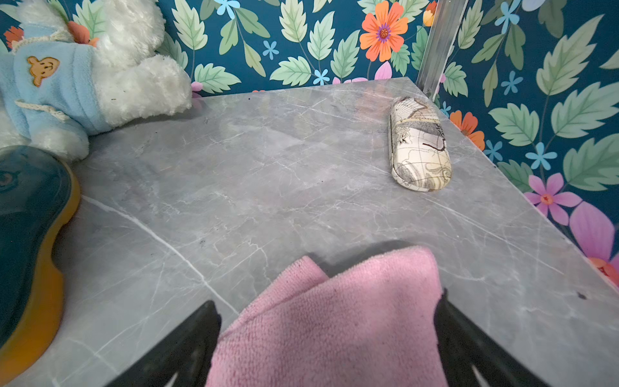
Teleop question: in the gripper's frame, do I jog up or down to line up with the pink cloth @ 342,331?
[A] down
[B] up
A
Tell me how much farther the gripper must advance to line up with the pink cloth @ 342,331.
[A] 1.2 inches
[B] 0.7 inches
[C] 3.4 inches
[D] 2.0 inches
B
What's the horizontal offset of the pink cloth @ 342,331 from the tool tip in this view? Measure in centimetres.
1.4 centimetres right
